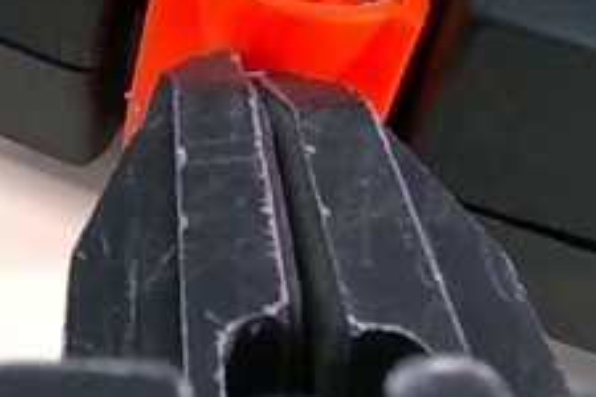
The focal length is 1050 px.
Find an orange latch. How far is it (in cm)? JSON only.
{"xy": [279, 3], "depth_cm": 9.7}
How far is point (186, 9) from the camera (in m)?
0.106
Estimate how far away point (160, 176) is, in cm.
7.4
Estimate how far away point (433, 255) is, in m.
0.066
